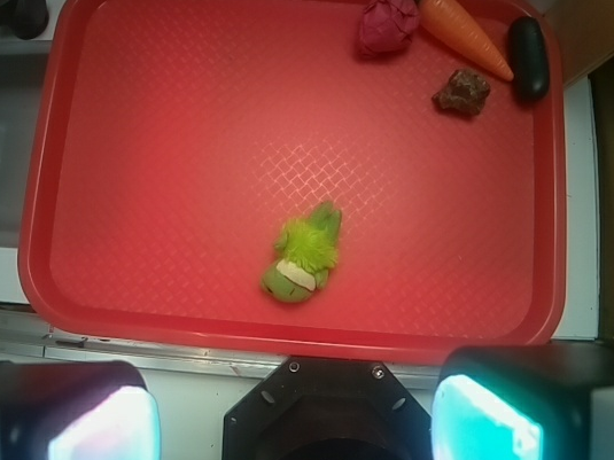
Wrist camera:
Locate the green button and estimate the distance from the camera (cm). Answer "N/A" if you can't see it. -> N/A
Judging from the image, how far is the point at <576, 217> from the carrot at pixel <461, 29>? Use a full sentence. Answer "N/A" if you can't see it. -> The distance from the point at <576, 217> to the carrot at pixel <461, 29> is 17.6 cm.
